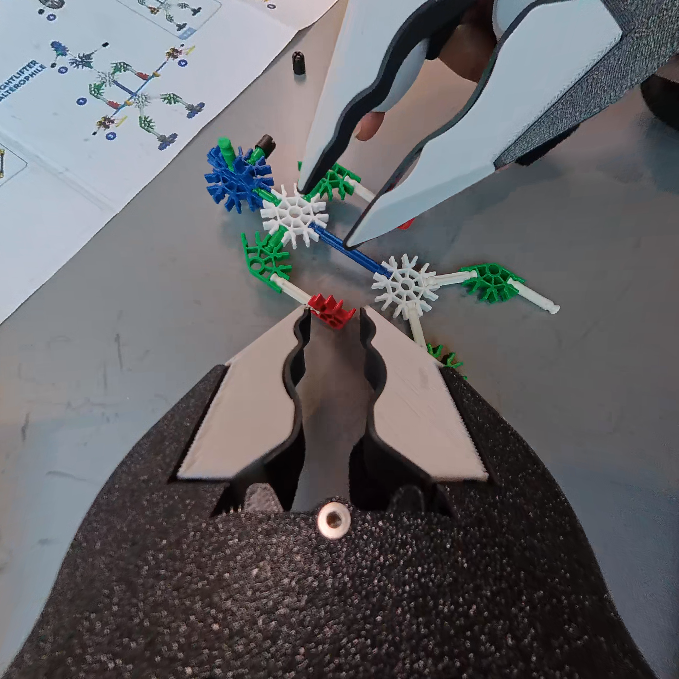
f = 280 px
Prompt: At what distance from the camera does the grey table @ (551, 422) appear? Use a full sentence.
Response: Measured from the camera, the grey table @ (551, 422) is 15.5 centimeters away.

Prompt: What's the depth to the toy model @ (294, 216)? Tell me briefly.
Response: The toy model @ (294, 216) is at a depth of 16.8 centimeters.

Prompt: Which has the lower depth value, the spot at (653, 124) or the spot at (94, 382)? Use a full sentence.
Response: Comparing the spot at (653, 124) and the spot at (94, 382), the smaller distance from the camera belongs to the spot at (94, 382).

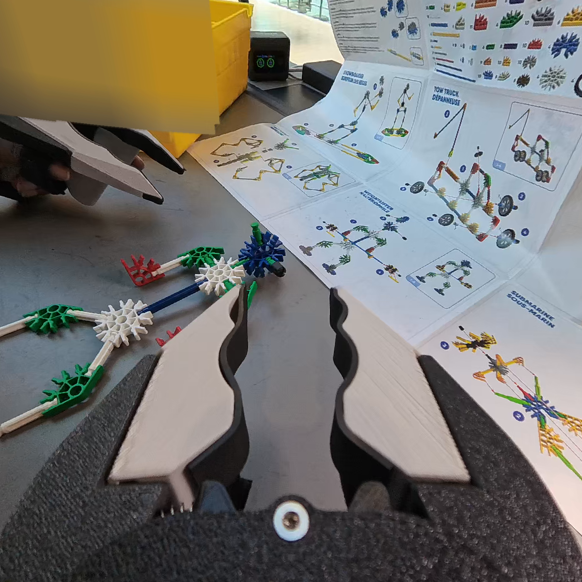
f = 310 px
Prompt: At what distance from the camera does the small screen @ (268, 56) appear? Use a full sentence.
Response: Measured from the camera, the small screen @ (268, 56) is 58.0 centimeters away.

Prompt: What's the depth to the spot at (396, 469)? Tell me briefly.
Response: The spot at (396, 469) is at a depth of 6.0 centimeters.

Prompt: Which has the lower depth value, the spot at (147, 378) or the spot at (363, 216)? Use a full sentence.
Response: Comparing the spot at (147, 378) and the spot at (363, 216), the smaller distance from the camera belongs to the spot at (147, 378).

